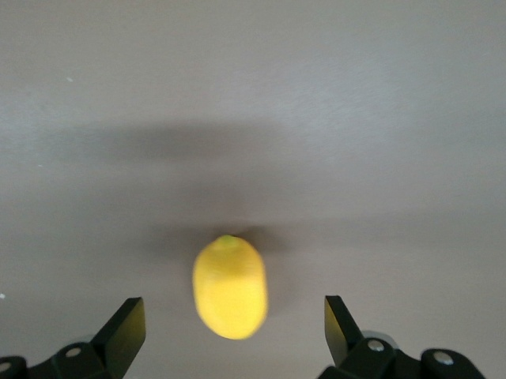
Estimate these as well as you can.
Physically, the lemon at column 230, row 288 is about 84 millimetres in length.
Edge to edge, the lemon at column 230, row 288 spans 59 millimetres.
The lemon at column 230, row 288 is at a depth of 233 millimetres.
